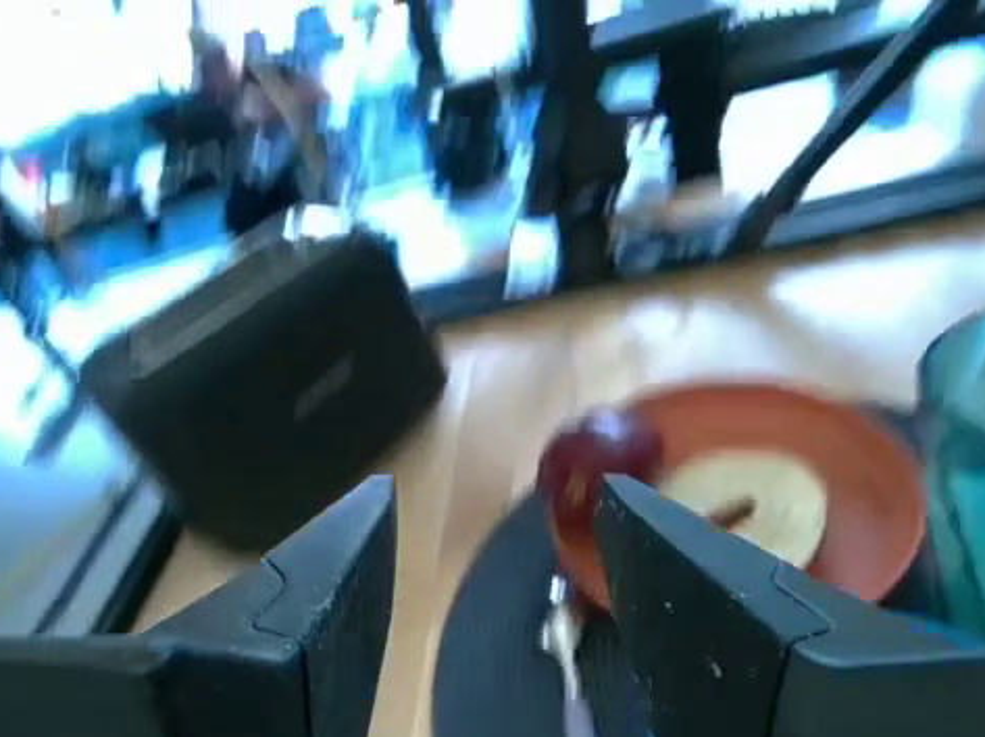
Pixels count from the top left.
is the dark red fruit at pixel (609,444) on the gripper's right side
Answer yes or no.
Yes.

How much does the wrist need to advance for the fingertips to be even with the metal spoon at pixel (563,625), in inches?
Approx. 8.5 in.

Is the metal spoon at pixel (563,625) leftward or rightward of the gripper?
Looks like right.

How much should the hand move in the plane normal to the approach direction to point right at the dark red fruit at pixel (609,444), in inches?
The gripper should go 3.5 in right and 4.2 in down.

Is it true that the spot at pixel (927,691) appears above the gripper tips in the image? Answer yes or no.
No.

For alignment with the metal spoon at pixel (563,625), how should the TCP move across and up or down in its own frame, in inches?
The alignment correction needed for the metal spoon at pixel (563,625) in the end effector's frame is 2.5 in right and 8.1 in down.

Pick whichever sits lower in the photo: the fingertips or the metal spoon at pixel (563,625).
In the photo, the metal spoon at pixel (563,625) appears lower than the fingertips.

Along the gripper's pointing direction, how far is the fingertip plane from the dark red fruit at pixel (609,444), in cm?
24.9 cm more.

